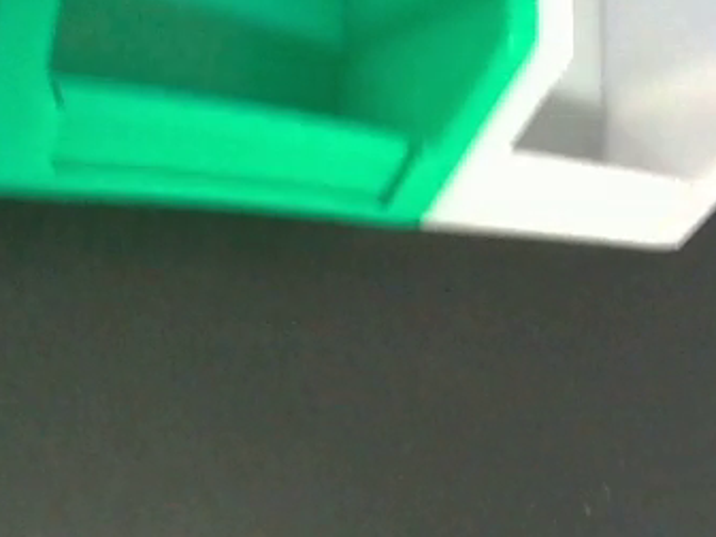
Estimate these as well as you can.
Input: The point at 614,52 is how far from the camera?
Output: 33.0cm
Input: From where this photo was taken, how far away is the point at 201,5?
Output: 24.6cm
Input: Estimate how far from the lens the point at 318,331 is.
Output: 26.6cm
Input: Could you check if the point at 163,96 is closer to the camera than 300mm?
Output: yes
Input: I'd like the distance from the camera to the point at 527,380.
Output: 31.0cm
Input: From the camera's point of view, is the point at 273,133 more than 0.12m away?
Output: yes
